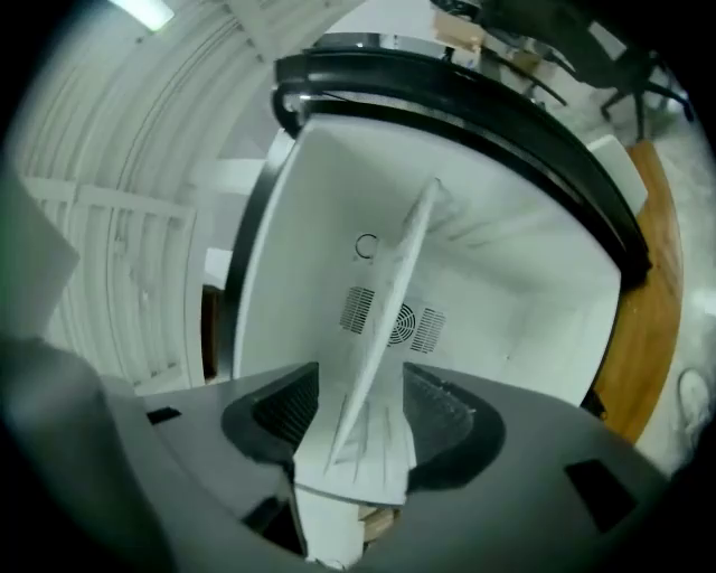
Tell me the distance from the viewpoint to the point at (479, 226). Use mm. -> 188 millimeters
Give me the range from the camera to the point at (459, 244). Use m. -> 0.270 meters
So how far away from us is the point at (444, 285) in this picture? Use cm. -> 31.5 centimeters
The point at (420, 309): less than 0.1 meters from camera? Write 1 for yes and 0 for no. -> 0
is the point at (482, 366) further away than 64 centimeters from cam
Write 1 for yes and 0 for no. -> 0
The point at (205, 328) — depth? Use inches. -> 62.5 inches
